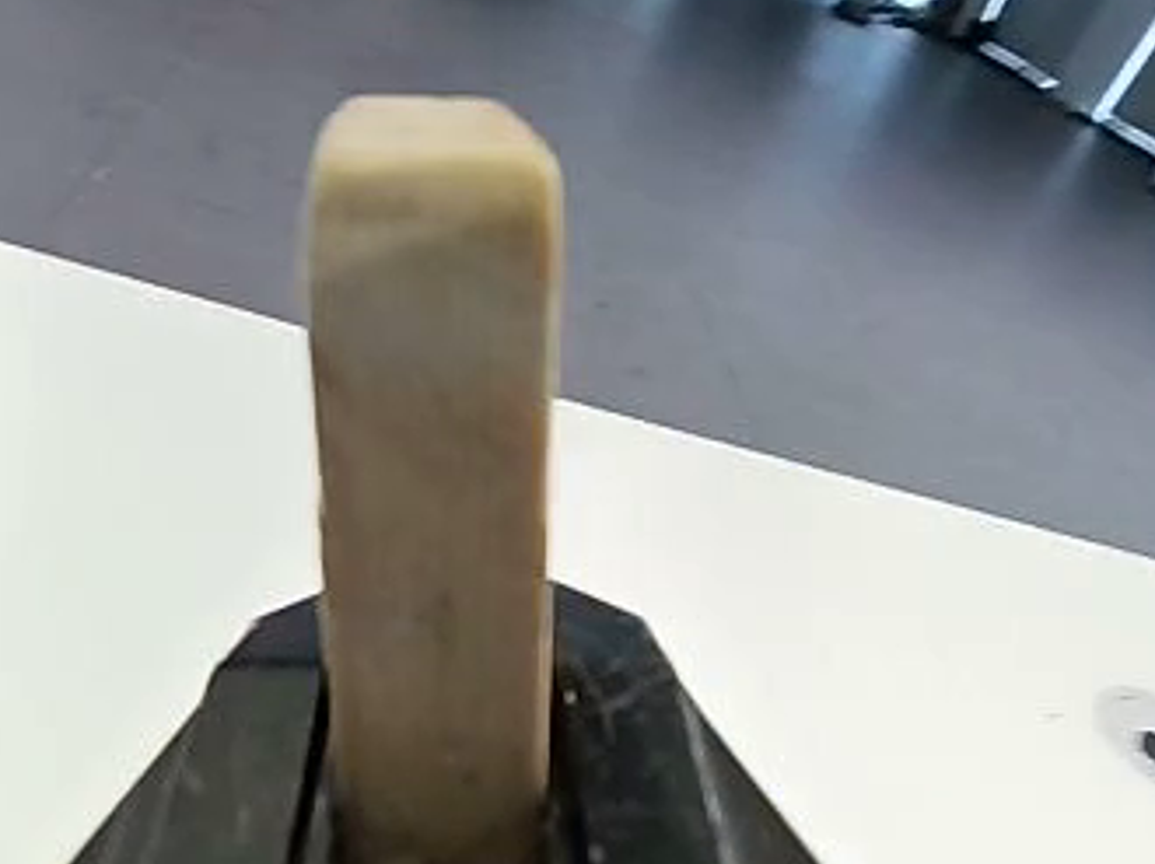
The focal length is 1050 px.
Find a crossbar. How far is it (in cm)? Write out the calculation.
Position in the image: (435, 369)
Edge pixels: (330, 718), (547, 718)
Size in the image = 547 - 330 = 217 px
True size ~ 1.3 cm
Depth = focal length * true size / size in the image = 1050 * 1.3 / 217 = 6.3 cm
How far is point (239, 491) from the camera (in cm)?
33.9
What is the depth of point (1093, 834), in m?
0.338
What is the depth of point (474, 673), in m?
0.063
